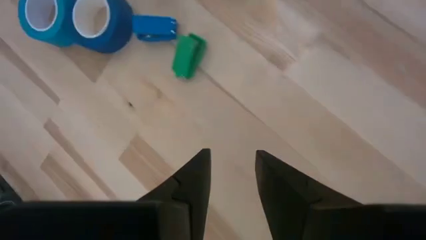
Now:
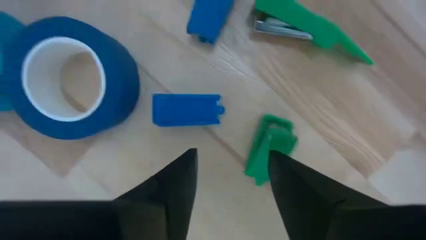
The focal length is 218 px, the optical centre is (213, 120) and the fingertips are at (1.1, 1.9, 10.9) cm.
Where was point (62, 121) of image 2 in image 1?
[87, 38]
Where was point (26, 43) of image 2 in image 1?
out of view
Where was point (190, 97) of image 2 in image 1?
[155, 19]
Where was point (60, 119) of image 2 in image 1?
[87, 37]
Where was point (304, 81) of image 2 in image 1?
[231, 4]
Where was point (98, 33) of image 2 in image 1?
out of view
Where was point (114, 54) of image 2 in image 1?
out of view
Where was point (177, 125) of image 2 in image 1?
[151, 40]
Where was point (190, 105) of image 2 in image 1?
[155, 23]
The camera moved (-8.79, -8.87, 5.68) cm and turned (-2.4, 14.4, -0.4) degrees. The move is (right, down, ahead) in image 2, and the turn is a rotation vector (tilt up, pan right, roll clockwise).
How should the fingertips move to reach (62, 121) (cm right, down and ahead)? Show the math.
Same point in image 1: (87, 38)
Lens distortion: small
Without the rotation = (87, 38) rotated by (2.4, -14.4, 0.4) degrees = (-4, 7)
Parallax in y = 7 − 121 = -114 px
Pixels from centre = 7 − 120 = -113 px
Depth = (focal length × move down − pixels from centre × move ahead) ÷ parallax = (218 × (-8.87) − (-113) × 5.68) ÷ (-114) = (-1933.66 − (-641.84)) ÷ (-114) = -1291.82 ÷ (-114) = 11.3 cm
Right of the camera = (x − centre x) × depth ÷ focal length = (62 − 213) × 11.3 ÷ 218 = -7.8 cm
Down from the camera = (y − centre y) × depth ÷ focal length = (121 − 120) × 11.3 ÷ 218 = 0.1 cm
Offset = (right, down, depth) − fingertips = (-7.8, 0.1, 11.3) − (1.1, 1.9, 10.9) = (-8.9, -1.8, 0.4) cm
Between the fingers? no
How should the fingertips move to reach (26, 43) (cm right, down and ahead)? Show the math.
Same point in image 1: out of view, so can't triangulate
Depth by eye ≈ 10.9 cm
Right of the camera = (x − centre x) × depth ÷ focal length = (26 − 213) × 10.9 ÷ 218 = -9.3 cm
Down from the camera = (y − centre y) × depth ÷ focal length = (43 − 120) × 10.9 ÷ 218 = -3.9 cm
Offset = (right, down, depth) − fingertips = (-9.3, -3.9, 10.9) − (1.1, 1.9, 10.9) = (-10.4, -5.8, 0.0) cm
Between the fingers? no
